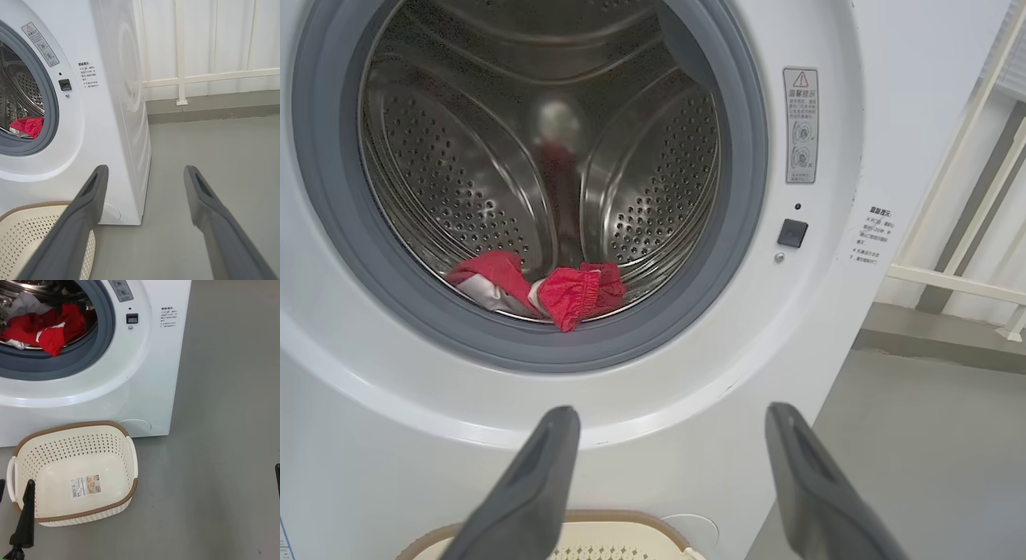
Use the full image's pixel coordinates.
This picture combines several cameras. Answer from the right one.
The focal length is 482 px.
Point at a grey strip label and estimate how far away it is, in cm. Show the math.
Position in the image: (799, 124)
Edge pixels: (801, 68), (801, 184)
Size in the image = 184 − 68 = 116 px
Physical size ≈ 8.0 cm
Depth = focal length × physical size / size in the image = 482 × 8.0 / 116 = 33.2 cm
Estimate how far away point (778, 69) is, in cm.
32.4
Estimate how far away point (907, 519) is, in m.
0.784
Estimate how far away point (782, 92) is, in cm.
33.3
